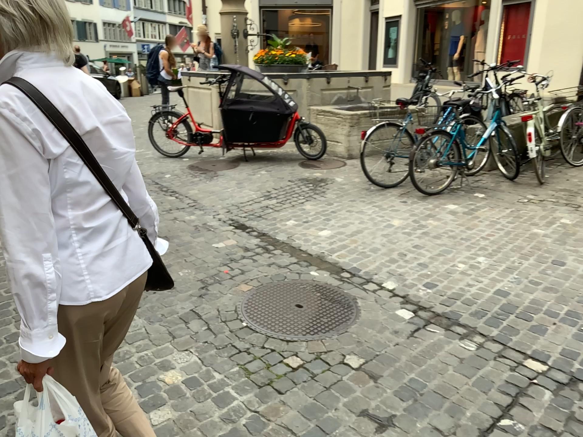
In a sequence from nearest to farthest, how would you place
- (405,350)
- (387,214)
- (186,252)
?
(405,350) < (186,252) < (387,214)

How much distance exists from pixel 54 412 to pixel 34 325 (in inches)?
9.2

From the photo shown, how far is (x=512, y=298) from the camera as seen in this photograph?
2.99 metres

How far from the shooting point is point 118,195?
120 cm

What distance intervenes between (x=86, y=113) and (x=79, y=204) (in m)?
0.21

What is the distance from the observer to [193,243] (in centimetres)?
391

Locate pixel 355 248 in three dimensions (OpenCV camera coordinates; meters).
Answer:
(0.54, 0.23, 3.78)

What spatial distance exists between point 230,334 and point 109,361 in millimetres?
1185

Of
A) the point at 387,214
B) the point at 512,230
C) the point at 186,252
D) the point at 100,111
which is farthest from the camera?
the point at 387,214

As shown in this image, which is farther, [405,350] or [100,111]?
[405,350]

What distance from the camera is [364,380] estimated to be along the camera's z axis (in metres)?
2.23

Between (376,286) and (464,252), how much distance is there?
894 millimetres

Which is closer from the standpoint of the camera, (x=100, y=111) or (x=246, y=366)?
(x=100, y=111)

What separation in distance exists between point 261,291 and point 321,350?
733mm

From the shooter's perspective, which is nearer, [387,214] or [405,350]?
[405,350]

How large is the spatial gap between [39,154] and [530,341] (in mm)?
2497

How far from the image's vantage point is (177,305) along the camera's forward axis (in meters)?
2.89

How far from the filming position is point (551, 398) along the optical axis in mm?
2125

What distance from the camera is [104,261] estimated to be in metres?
1.16

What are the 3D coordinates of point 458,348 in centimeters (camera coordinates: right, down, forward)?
(88, 67, 250)

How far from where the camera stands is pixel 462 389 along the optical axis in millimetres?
2178

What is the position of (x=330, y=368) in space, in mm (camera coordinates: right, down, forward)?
(208, 717, 2314)

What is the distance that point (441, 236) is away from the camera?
3918 millimetres
